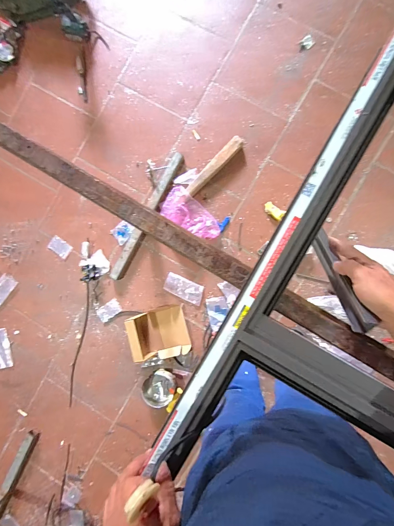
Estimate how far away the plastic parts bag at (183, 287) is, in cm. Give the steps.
Endpoints: (165, 280), (202, 297)
True size ≈ 18.7 cm
Size in the image = √((202 - 165)² + (297 - 280)²) = 41 px
Focal length ≈ 280 px
Distance from the camera = focal length · true size / size in the image = 280 · 18.7 / 41 = 127.7 cm
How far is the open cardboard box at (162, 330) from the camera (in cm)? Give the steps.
Endpoints: (128, 341), (187, 327)
True size ≈ 27.0 cm
Size in the image = √((187 - 128)² + (341 - 327)²) = 61 px
Distance from the camera = focal length · true size / size in the image = 280 · 27.0 / 61 = 123.9 cm
